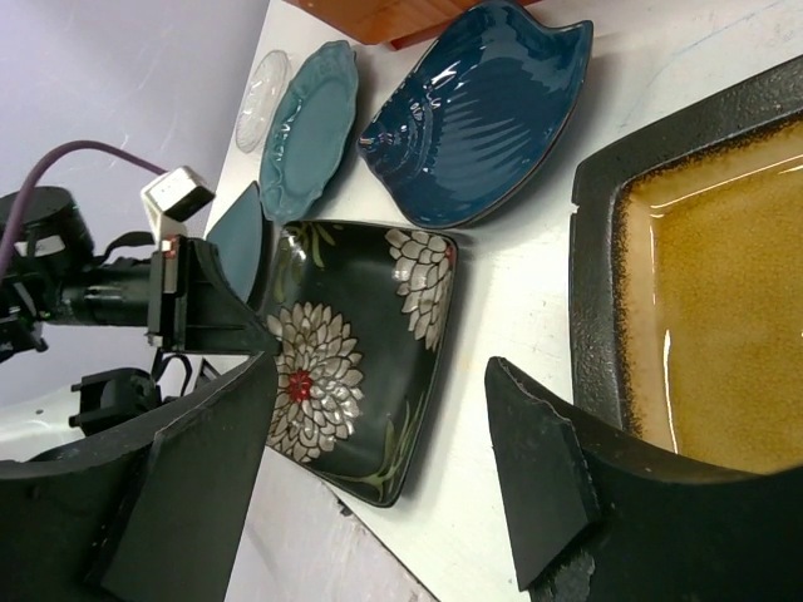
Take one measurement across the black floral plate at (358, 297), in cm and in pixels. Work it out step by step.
Physical size ≈ 19.9 cm
Edge pixels: (321, 475), (372, 226)
Size in pixels = √((372 - 321)² + (475 - 226)²) = 254 px
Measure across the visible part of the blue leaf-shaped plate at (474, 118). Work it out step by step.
Physical size ≈ 14.6 cm
Edge pixels: (402, 209), (548, 27)
Size in pixels = √((548 - 402)² + (209 - 27)²) = 233 px
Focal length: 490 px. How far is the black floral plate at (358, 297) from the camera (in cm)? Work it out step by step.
Depth = focal length × physical size / size in pixels = 490 × 19.9 / 254 = 38.4 cm
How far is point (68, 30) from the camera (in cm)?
69.0
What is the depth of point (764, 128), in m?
0.197
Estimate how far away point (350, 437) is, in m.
0.379
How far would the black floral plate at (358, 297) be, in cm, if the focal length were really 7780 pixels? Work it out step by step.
Depth = focal length × physical size / size in pixels = 7780 × 19.9 / 254 = 609.5 cm
